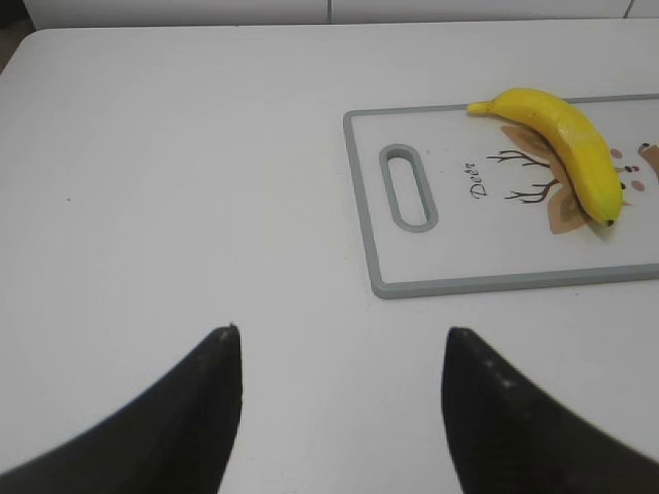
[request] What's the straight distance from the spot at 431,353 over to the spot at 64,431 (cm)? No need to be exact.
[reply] 25 cm
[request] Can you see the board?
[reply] Yes
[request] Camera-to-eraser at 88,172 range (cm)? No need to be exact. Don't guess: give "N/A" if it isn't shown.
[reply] N/A
